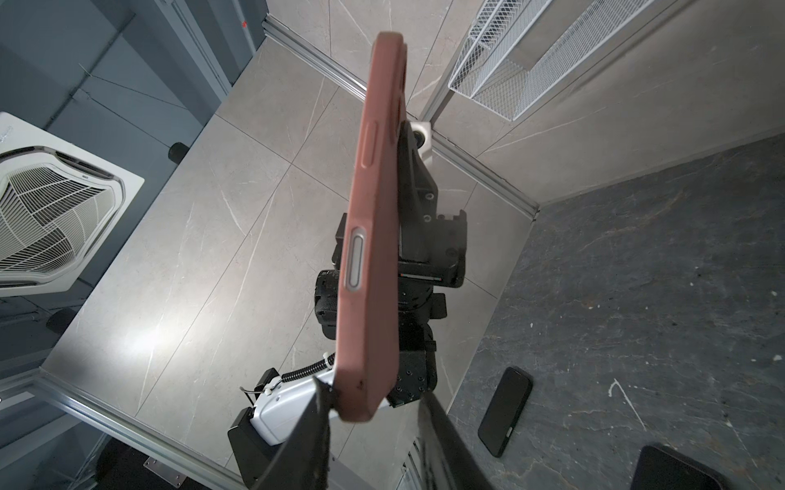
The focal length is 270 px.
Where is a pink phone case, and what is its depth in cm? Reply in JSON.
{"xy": [366, 341], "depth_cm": 8.7}
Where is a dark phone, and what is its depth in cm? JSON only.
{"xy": [666, 468], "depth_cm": 30.3}
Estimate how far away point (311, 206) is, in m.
0.779
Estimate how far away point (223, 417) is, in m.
0.709
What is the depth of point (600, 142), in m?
0.559
